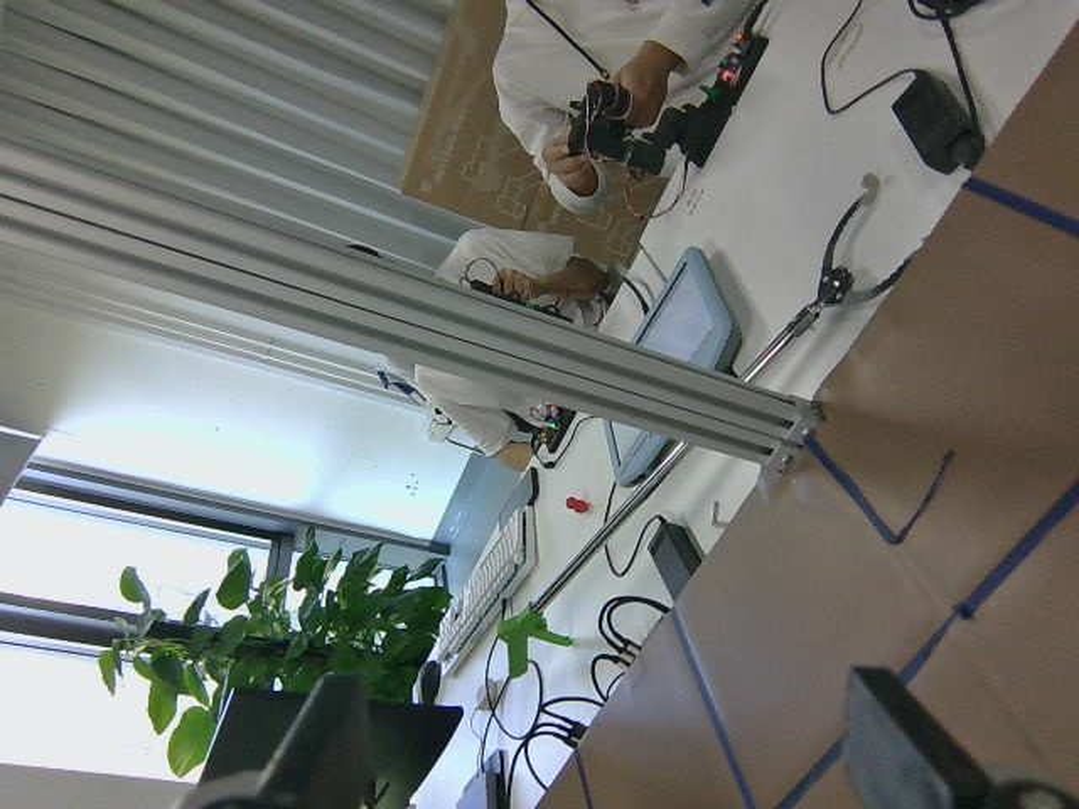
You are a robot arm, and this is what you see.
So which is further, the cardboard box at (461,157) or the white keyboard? The cardboard box
